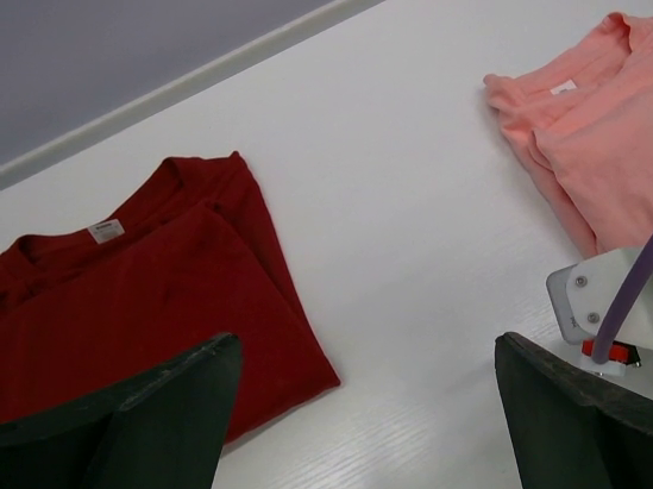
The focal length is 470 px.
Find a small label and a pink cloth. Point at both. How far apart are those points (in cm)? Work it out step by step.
Small label: at (104, 232), depth: about 41.2 cm
Pink cloth: at (601, 145), depth: about 37.2 cm
Difference in the image plane: about 43.0 cm
Depth difference = 41.2 - 37.2 = 4.0 cm
Distance = sqrt(difference in the image plane^2 + depth difference^2) = sqrt(43.0^2 + 4.0^2) = 43.2 cm
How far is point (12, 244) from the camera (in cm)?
43.5
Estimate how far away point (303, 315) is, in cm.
38.0
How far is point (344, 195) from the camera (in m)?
0.422
